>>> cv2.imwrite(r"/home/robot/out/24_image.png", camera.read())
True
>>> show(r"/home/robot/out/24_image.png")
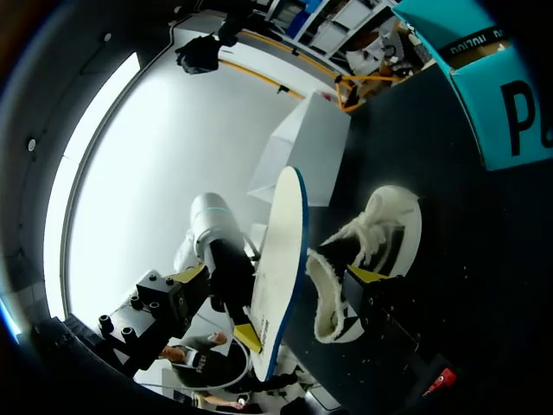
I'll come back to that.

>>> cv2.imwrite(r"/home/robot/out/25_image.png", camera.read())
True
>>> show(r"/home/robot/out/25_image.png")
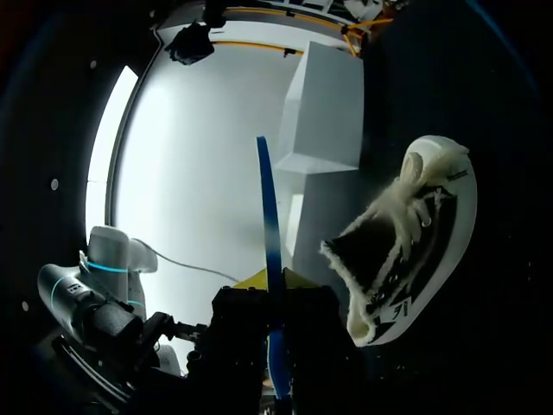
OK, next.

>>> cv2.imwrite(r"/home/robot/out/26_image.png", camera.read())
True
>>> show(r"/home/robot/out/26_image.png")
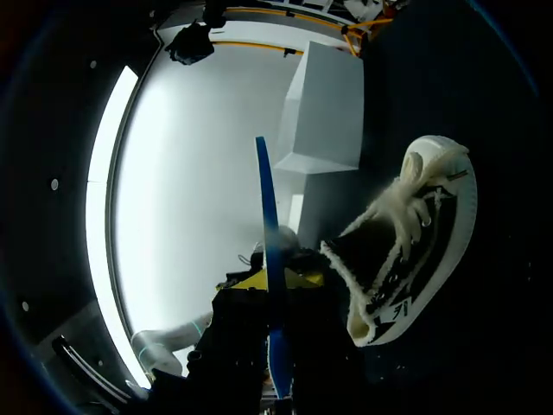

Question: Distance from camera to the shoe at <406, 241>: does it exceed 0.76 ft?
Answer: No

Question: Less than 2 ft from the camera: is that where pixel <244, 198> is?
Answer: No

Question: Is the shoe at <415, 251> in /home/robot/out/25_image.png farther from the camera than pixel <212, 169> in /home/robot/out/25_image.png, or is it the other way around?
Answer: pixel <212, 169> in /home/robot/out/25_image.png

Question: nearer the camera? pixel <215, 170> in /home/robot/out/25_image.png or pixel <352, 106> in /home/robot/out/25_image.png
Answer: pixel <352, 106> in /home/robot/out/25_image.png

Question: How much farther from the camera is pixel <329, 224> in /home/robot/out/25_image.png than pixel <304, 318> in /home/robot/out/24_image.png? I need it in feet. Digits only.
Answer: 0.3

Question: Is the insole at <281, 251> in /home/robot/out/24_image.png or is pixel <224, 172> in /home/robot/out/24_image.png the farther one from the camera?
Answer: pixel <224, 172> in /home/robot/out/24_image.png

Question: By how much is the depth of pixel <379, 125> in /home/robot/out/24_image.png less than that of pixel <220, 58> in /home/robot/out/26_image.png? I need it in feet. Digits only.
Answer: 3.3

